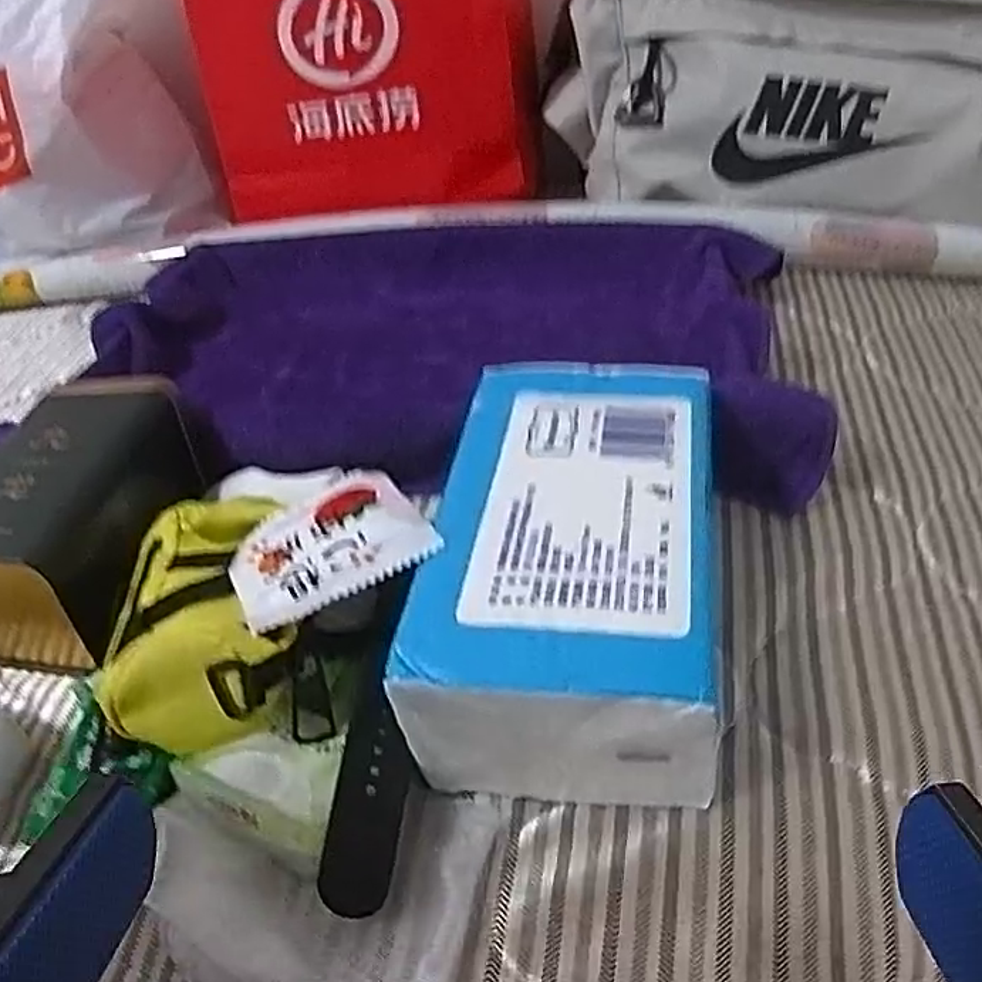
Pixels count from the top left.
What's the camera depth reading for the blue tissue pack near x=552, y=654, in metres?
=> approx. 0.228 m
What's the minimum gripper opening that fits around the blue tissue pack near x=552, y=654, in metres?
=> approx. 0.087 m
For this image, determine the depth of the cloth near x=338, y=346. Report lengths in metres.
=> approx. 0.475 m
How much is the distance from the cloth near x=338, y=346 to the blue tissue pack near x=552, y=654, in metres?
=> approx. 0.304 m
